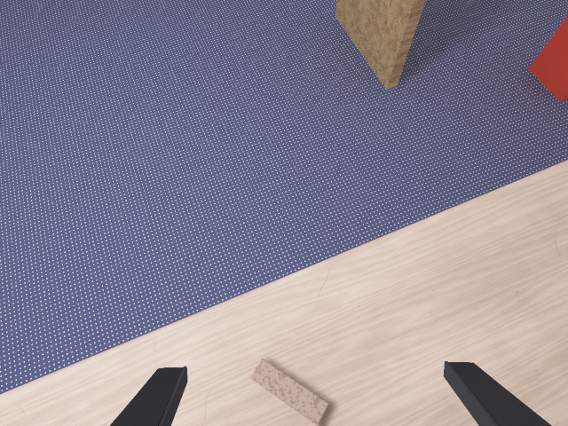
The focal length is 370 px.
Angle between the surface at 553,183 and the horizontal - 0 degrees
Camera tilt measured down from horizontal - 65 degrees
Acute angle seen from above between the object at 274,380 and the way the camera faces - 54 degrees
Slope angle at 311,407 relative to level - 0 degrees
